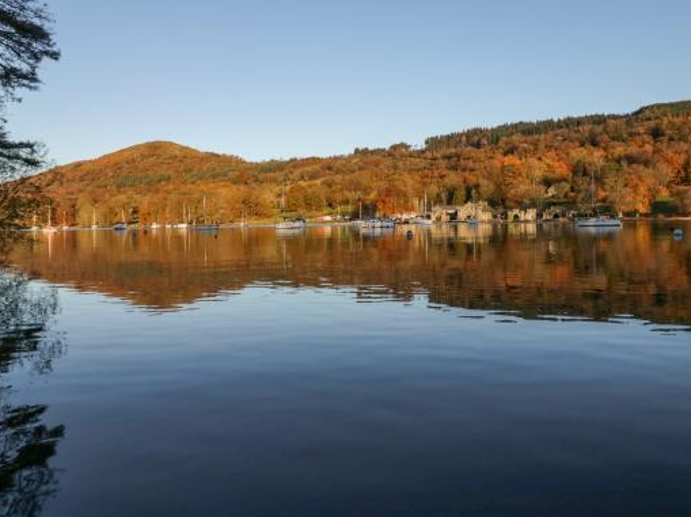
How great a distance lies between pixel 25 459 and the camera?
1166 centimetres

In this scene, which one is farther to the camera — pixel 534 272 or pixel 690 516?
pixel 534 272

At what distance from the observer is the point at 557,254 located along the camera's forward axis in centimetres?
5874

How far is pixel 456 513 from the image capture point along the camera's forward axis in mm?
8899

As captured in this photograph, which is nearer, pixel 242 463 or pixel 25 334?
pixel 242 463

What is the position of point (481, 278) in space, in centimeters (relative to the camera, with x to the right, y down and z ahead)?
(907, 135, 4050)

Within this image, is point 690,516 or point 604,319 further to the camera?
point 604,319

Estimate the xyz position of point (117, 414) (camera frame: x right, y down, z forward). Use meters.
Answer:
(-5.11, 3.50, 14.38)

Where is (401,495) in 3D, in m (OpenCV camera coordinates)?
(0.87, 3.63, 9.56)

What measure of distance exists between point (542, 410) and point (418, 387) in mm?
3386

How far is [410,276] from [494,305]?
1551cm

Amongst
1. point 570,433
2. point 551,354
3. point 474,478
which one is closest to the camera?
point 474,478

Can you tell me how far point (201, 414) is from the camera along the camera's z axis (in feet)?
46.4

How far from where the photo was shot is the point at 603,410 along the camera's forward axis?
1329cm

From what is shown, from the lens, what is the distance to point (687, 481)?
9.63m

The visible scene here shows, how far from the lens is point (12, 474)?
1090cm

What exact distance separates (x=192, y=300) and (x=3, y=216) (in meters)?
11.8

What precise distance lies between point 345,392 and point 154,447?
4967mm

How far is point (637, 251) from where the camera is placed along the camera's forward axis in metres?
59.2

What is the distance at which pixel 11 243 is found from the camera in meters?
26.8

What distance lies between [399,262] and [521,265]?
11.8 m

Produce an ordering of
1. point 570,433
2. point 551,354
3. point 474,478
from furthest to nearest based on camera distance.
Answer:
point 551,354 > point 570,433 > point 474,478

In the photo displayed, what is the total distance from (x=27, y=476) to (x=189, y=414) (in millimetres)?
3820
